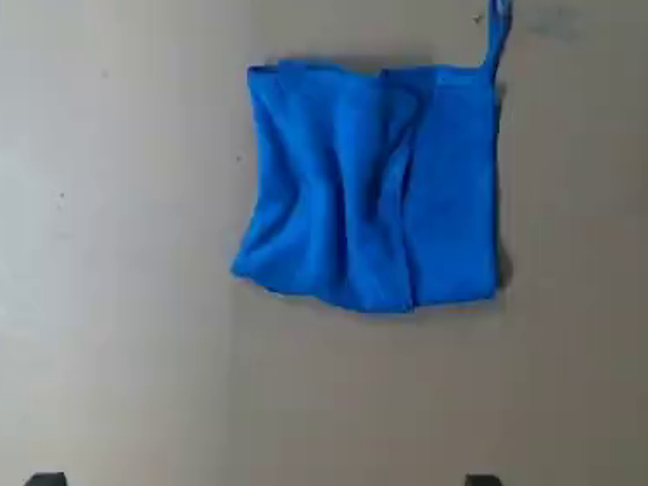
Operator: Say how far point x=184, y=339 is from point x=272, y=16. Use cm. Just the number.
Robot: 21.3
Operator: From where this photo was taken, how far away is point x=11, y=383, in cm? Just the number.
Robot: 45.2
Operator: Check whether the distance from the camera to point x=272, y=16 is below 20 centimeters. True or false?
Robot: False.
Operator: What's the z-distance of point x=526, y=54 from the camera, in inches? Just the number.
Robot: 15.5
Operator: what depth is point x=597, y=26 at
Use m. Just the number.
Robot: 0.390
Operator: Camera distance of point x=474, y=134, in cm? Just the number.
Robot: 40.0
